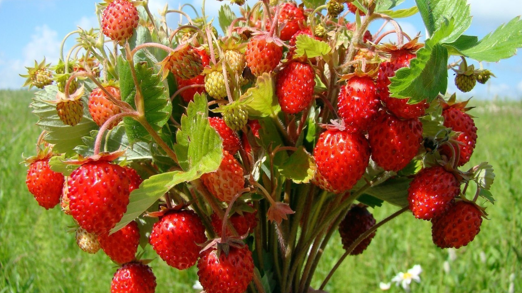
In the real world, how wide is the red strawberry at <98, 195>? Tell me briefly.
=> Approximately 1.4 cm.
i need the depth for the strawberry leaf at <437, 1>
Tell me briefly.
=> 14.7 cm, roughly.
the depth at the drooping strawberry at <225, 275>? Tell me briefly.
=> I'd say 15.0 cm.
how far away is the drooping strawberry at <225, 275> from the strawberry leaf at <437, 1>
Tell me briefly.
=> The distance is about 9.2 cm.
